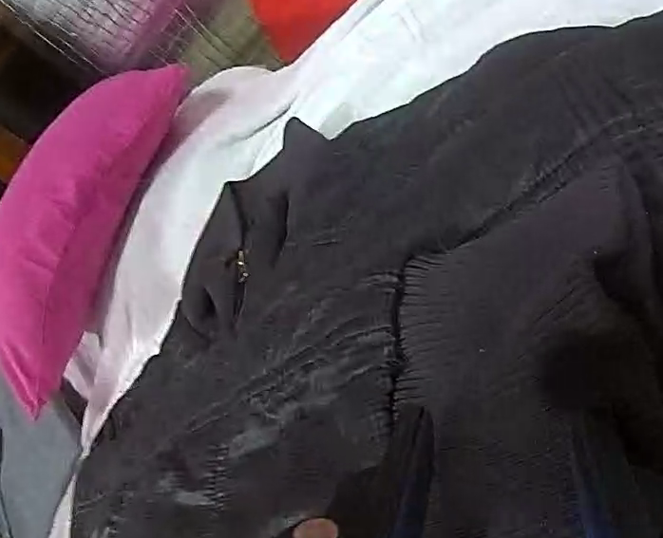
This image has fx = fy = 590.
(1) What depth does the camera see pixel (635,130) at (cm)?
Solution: 15.0 centimetres
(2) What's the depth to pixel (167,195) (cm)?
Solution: 59.8 centimetres
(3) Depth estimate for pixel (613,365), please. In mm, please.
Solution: 107 millimetres
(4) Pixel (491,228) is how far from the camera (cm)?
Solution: 16.9 centimetres
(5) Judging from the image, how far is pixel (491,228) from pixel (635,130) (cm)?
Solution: 5.3 centimetres
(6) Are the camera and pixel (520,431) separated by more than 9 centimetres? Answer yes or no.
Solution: yes
